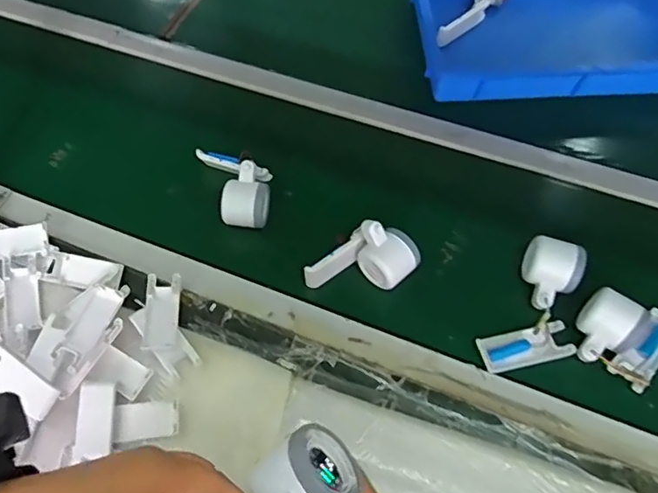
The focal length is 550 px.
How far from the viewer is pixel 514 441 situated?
602mm

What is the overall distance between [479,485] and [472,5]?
0.705 meters

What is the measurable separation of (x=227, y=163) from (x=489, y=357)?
40.6 centimetres

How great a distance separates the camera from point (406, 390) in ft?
2.044

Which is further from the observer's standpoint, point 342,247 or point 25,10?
point 25,10

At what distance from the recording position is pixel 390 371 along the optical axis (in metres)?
0.635

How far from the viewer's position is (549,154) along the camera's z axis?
2.690 feet

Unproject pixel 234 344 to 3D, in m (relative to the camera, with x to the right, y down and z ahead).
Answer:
(-0.112, 0.115, 0.630)

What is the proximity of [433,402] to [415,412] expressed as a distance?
0.024m

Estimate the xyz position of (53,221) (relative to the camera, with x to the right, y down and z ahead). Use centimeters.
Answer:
(-37.2, -3.3, 70.6)

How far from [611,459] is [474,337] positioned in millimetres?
175

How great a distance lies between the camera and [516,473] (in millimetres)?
583

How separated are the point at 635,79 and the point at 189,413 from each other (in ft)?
2.470

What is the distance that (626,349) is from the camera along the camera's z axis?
0.634 metres

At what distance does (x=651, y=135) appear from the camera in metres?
0.845

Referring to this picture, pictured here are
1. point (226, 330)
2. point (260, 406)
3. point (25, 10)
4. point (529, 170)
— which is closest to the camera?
point (260, 406)

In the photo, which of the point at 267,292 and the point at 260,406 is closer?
the point at 260,406

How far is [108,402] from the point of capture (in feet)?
1.893

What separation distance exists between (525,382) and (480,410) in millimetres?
65

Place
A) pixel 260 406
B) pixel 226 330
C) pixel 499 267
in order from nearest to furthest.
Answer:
pixel 260 406 → pixel 226 330 → pixel 499 267

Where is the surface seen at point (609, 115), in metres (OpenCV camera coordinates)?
(0.415, -0.196, 0.870)

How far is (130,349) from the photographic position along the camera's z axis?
1.997 ft

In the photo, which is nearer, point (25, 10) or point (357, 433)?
point (357, 433)
